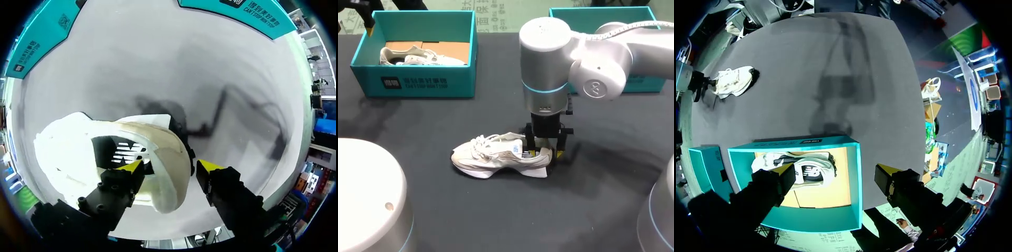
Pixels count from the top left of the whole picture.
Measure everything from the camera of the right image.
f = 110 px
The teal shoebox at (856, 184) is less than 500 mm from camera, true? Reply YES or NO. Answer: YES
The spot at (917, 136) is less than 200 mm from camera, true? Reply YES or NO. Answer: NO
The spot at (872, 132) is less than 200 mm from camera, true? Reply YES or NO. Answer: NO
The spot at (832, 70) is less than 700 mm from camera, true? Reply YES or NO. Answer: YES
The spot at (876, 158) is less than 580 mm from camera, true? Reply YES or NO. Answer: YES
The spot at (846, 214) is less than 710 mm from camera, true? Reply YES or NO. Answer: YES
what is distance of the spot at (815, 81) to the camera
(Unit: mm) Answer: 353
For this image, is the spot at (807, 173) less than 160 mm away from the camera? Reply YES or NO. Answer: NO
